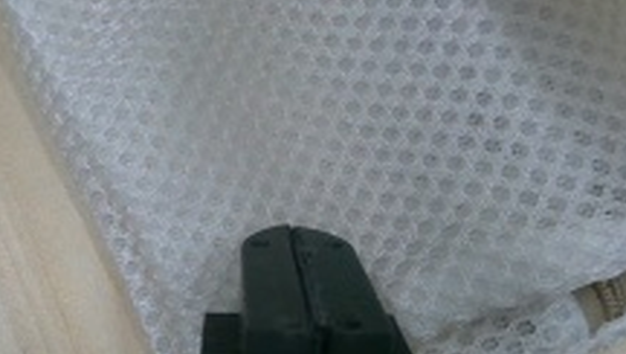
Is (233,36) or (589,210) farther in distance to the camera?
(233,36)

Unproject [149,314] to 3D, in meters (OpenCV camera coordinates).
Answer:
(-0.028, 0.024, 0.105)

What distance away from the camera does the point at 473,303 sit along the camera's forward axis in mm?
98

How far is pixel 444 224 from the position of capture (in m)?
0.105

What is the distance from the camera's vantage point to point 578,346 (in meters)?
0.107

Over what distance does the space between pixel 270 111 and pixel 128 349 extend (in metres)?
0.050

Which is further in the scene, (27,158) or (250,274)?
(27,158)

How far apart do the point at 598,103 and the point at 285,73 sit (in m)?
0.055

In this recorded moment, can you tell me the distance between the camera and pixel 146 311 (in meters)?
0.108

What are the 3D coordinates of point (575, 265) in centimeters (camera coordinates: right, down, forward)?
(3.9, 1.4, 10.0)

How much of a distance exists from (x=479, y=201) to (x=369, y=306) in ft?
0.130

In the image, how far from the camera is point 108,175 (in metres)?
0.116

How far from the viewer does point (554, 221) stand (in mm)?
105

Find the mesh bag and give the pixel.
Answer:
(497, 71)

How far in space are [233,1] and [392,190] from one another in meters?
0.053

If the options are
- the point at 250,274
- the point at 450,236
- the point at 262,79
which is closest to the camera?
the point at 250,274

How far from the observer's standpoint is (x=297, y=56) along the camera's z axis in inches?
5.05

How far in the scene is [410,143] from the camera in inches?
4.32
